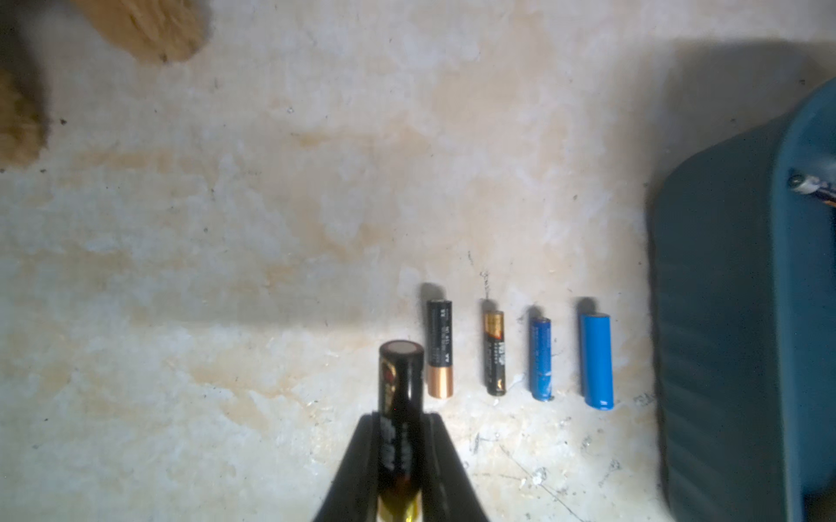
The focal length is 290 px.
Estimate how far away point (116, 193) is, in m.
0.155
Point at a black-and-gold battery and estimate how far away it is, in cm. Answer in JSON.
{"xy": [401, 385], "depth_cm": 8.0}
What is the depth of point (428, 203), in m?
0.166
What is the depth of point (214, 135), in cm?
15.8
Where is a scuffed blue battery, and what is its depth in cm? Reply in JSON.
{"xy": [541, 358], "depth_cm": 16.1}
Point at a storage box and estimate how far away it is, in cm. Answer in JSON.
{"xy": [706, 294], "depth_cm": 13.7}
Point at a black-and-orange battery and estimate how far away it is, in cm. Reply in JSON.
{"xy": [494, 352], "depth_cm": 15.9}
